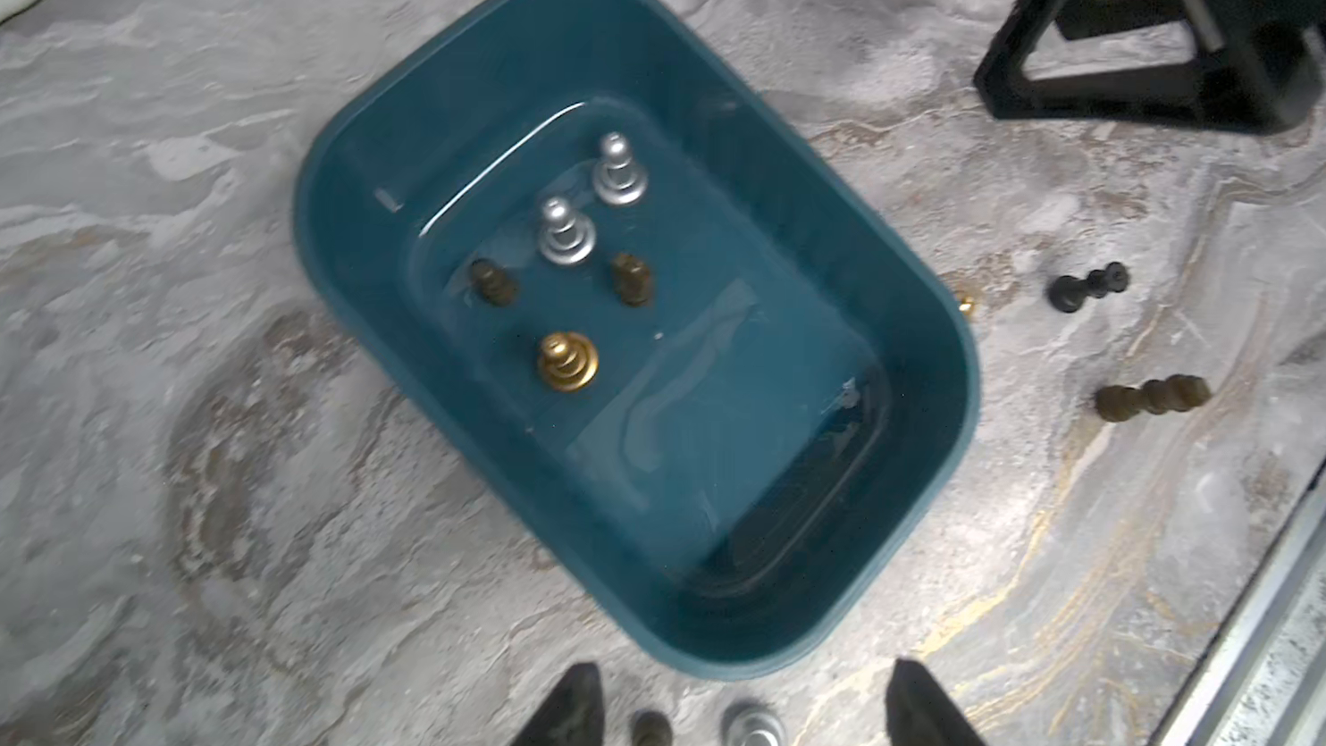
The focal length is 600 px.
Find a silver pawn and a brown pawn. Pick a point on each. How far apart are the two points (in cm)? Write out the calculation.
Silver pawn: pixel (617, 176), depth ~ 27.2 cm
Brown pawn: pixel (1184, 392), depth ~ 25.1 cm
Gap in the image plane ~ 25.9 cm
Depth gap = 27.2 - 25.1 = 2.1 cm
Distance = sqrt(gap in the image plane**2 + depth gap**2) = sqrt(25.9**2 + 2.1**2) = 26.0 cm
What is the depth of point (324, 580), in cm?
24.0
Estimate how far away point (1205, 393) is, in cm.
24.8
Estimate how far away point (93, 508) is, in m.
0.23
